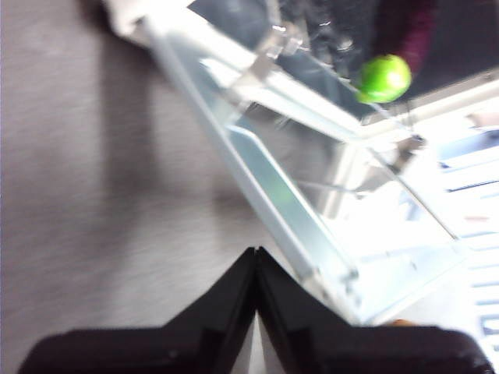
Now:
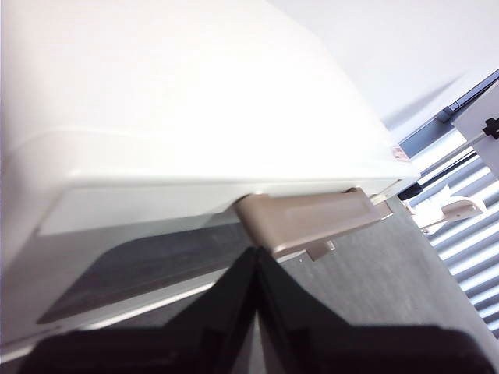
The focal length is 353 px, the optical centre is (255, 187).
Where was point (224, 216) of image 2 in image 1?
out of view
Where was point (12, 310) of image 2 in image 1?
out of view
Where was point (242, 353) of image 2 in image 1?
on the gripper
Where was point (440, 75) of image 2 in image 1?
out of view
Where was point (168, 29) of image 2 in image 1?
out of view
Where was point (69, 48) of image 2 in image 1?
out of view
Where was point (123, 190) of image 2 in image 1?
out of view
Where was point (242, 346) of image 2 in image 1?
on the gripper
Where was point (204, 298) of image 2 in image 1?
on the gripper
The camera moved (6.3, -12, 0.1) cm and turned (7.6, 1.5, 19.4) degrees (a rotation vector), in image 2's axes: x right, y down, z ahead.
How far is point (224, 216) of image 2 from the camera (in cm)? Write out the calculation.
In image 1: out of view, so can't triangulate
Depth by eye ≈ 16.3 cm
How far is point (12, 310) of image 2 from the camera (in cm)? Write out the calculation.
In image 1: out of view, so can't triangulate
Depth by eye ≈ 14.0 cm
